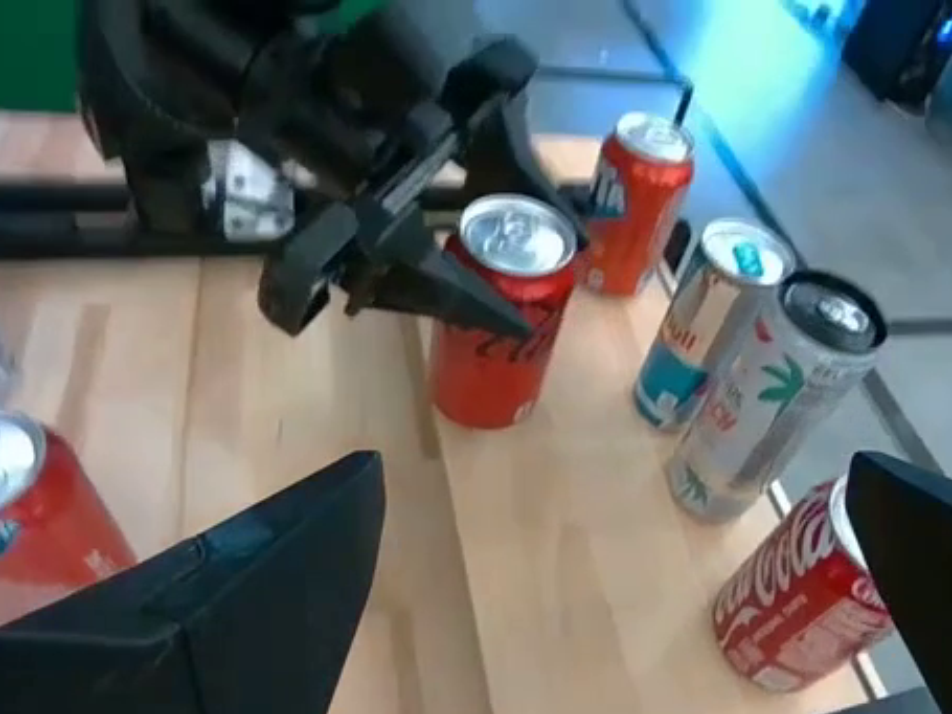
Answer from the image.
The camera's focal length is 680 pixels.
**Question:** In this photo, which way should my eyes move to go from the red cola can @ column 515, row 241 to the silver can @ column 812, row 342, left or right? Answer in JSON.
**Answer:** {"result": "right"}

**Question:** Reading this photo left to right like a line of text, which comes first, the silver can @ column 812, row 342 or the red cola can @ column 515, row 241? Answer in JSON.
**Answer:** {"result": "the red cola can"}

